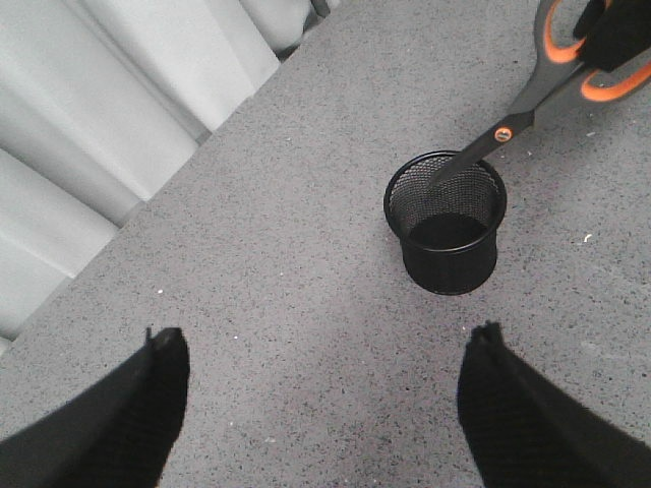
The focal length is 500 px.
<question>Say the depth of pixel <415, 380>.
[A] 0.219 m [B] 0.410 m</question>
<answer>[B] 0.410 m</answer>
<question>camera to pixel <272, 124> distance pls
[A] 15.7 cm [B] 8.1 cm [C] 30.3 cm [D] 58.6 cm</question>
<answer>[D] 58.6 cm</answer>
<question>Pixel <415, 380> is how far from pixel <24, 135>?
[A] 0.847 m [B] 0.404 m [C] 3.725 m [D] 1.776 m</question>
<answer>[B] 0.404 m</answer>
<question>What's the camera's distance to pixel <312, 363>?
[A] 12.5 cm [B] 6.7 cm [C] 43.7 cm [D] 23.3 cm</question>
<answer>[C] 43.7 cm</answer>
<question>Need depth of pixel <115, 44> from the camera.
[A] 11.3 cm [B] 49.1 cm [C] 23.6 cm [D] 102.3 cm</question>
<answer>[B] 49.1 cm</answer>
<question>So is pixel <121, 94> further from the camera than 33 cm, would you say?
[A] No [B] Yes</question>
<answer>[B] Yes</answer>
